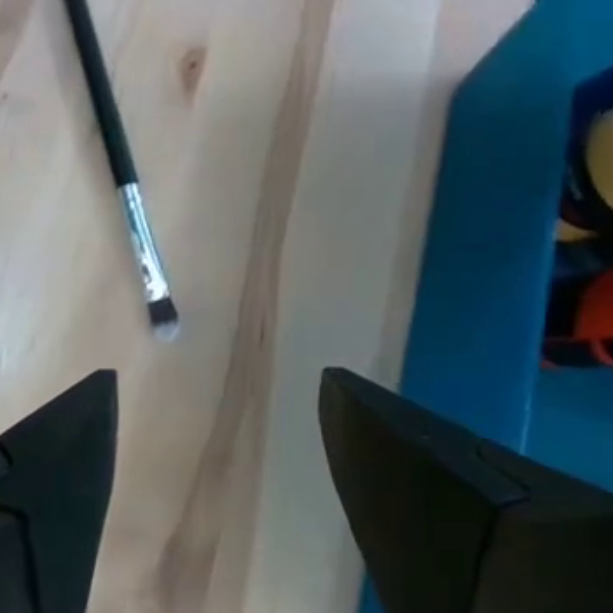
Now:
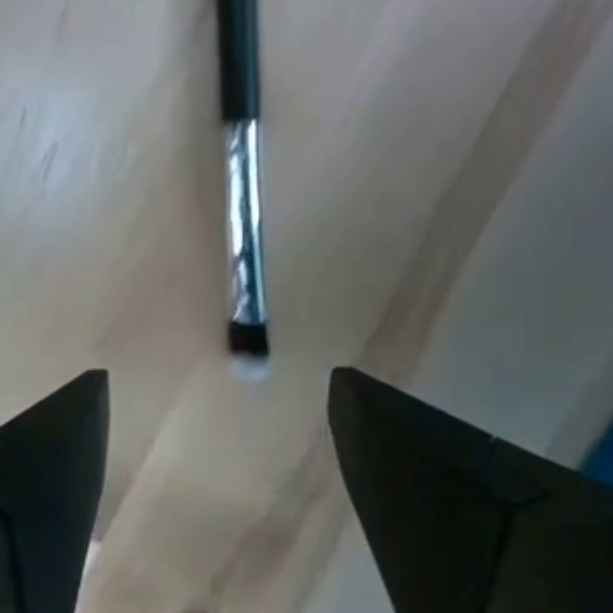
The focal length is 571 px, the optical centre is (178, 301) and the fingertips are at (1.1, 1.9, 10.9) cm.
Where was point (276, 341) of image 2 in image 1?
[177, 307]
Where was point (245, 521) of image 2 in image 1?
[195, 448]
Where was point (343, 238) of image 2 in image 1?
[203, 241]
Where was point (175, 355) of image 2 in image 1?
[118, 335]
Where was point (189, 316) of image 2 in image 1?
[121, 307]
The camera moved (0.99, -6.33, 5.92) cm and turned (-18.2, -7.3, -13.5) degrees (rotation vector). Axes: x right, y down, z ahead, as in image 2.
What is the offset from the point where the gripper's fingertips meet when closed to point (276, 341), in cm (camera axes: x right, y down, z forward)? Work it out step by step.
Match in image 1: (177, 307)
Lens distortion: small
Without the rotation = (177, 307) rotated by (18.2, 7.3, 13.5) degrees = (273, 129)
Shift in y = 129 − 341 = -212 px
Pixels from centre = 129 − 301 = -172 px
Depth = (focal length × move down − pixels from centre × move ahead) ÷ shift = (571 × (-6.33) − (-172) × 5.92) ÷ (-212) = (-3614.43 − (-1018.24)) ÷ (-212) = -2596.19 ÷ (-212) = 12.2 cm
Right of the camera = (x − centre x) × depth ÷ focal length = (276 − 178) × 12.2 ÷ 571 = 2.1 cm
Down from the camera = (y − centre y) × depth ÷ focal length = (341 − 301) × 12.2 ÷ 571 = 0.9 cm
From the fingertips = (right, down, depth) − fingertips = (2.1, 0.9, 12.2) − (1.1, 1.9, 10.9) = (1.0, -1.0, 1.3) cm
Would the fingertips close on that exact spot? no
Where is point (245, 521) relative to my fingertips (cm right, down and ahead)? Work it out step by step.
Match in image 1: (195, 448)
Lens distortion: small
Without the rotation = (195, 448) rotated by (18.2, 7.3, 13.5) degrees = (254, 274)
Shift in y = 274 − 521 = -247 px
Pixels from centre = 274 − 301 = -27 px
Depth = (focal length × move down − pixels from centre × move ahead) ÷ shift = (571 × (-6.33) − (-27) × 5.92) ÷ (-247) = (-3614.43 − (-159.84)) ÷ (-247) = -3454.59 ÷ (-247) = 14.0 cm
Right of the camera = (x − centre x) × depth ÷ focal length = (245 − 178) × 14.0 ÷ 571 = 1.6 cm
Down from the camera = (y − centre y) × depth ÷ focal length = (521 − 301) × 14.0 ÷ 571 = 5.4 cm
From the fingertips = (right, down, depth) − fingertips = (1.6, 5.4, 14.0) − (1.1, 1.9, 10.9) = (0.5, 3.5, 3.1) cm
Would the fingertips close on that exact spot? no
